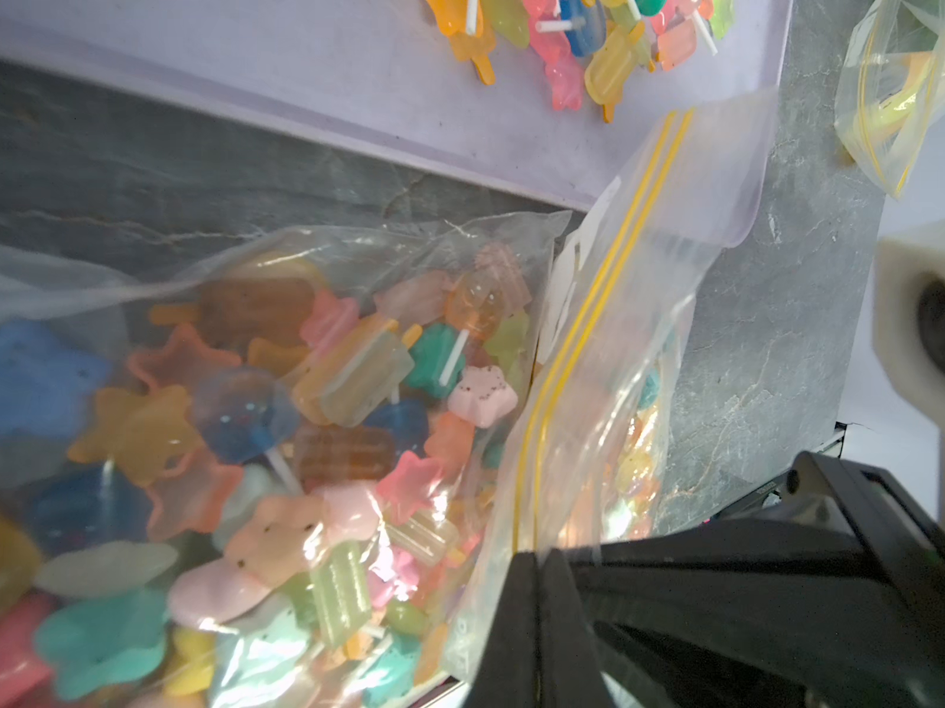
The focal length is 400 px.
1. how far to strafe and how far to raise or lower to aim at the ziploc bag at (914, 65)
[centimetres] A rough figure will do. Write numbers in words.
Thirty centimetres right / thirteen centimetres up
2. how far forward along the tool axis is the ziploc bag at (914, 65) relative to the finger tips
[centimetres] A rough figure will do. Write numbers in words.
Thirty centimetres
